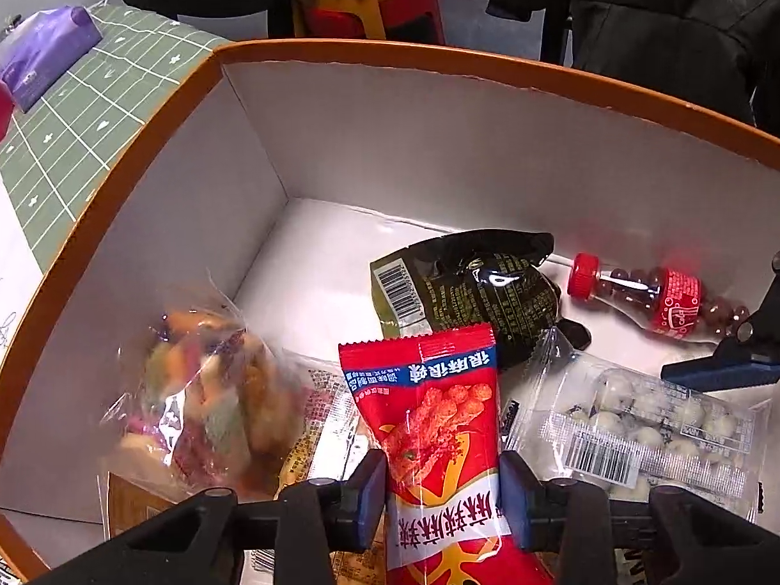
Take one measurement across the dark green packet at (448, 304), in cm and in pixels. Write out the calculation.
Physical span ≈ 8.8 cm
Edges: (376, 313), (560, 291)
Apparent span = √((560 − 376)² + (313 − 291)²) = 185 px
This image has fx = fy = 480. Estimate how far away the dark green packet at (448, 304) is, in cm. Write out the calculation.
Depth = focal length × physical span / apparent span = 480 × 8.8 / 185 = 22.8 cm
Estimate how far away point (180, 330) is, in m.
0.173
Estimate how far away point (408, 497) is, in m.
0.144
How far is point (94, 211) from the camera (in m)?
0.136
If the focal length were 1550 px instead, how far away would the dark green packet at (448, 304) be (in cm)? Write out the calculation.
Depth = focal length × physical span / apparent span = 1550 × 8.8 / 185 = 73.7 cm
